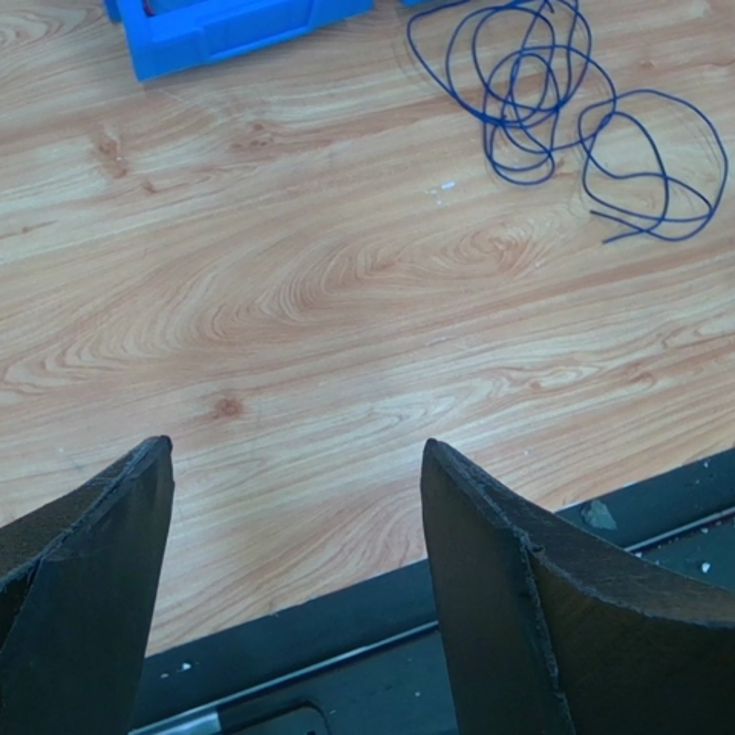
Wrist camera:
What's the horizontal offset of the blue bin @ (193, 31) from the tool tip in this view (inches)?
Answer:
From here, 2.4 inches left.
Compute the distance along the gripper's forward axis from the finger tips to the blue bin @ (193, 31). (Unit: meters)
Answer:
Approx. 0.296 meters.
